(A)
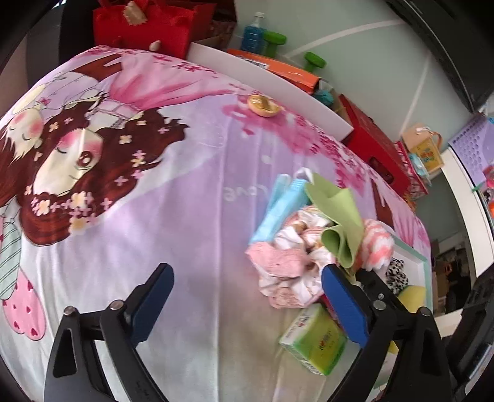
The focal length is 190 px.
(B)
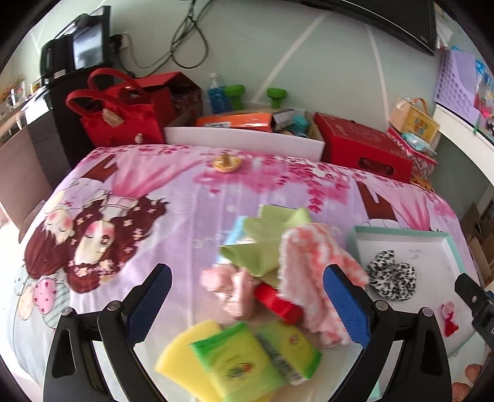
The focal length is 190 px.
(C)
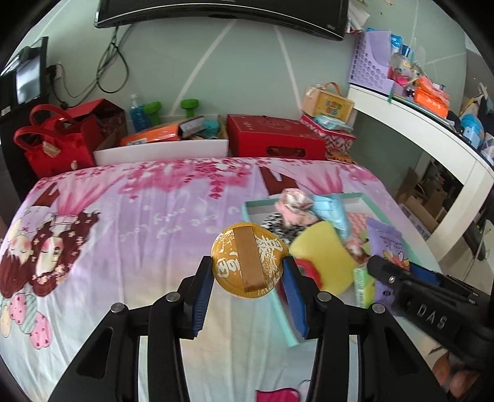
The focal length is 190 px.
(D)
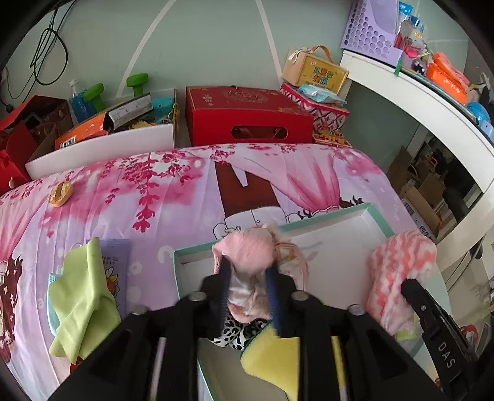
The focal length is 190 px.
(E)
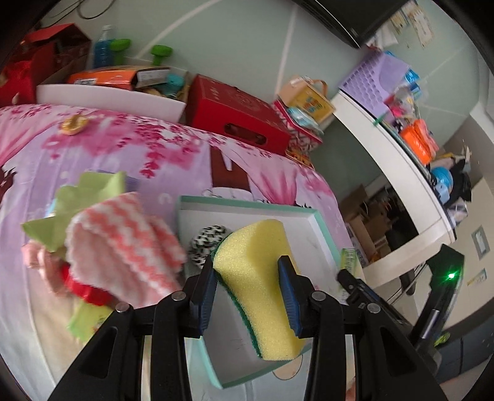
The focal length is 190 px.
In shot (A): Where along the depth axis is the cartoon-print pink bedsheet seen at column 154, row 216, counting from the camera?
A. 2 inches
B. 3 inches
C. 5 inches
C
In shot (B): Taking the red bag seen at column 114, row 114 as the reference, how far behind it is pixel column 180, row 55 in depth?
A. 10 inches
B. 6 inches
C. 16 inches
B
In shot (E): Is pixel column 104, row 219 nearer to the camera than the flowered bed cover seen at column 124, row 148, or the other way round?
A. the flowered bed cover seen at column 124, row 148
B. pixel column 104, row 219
B
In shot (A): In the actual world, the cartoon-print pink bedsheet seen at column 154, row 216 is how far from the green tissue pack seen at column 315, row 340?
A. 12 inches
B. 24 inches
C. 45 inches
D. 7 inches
D
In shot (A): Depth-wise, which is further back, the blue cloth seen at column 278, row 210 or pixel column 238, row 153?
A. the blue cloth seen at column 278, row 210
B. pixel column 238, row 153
B
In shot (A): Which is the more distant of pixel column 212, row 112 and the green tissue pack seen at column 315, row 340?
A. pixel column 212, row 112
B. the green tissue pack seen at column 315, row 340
A
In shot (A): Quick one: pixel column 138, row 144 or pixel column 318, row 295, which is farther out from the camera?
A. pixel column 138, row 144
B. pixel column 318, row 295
A
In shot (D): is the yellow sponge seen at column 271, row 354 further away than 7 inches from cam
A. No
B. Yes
A
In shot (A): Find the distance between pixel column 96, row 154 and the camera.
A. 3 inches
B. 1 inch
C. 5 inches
C
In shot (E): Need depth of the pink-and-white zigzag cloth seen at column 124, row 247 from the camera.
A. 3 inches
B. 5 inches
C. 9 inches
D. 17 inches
B
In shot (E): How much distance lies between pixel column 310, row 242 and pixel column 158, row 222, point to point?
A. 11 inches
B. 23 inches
A
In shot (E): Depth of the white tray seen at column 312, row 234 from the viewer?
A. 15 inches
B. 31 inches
A
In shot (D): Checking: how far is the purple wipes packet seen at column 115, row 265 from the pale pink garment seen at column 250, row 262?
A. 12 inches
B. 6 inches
B
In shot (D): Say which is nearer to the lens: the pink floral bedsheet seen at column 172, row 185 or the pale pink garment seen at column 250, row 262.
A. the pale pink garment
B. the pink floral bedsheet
A
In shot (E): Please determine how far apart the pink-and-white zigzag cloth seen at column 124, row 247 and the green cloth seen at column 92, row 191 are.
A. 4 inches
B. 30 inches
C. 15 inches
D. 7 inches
A
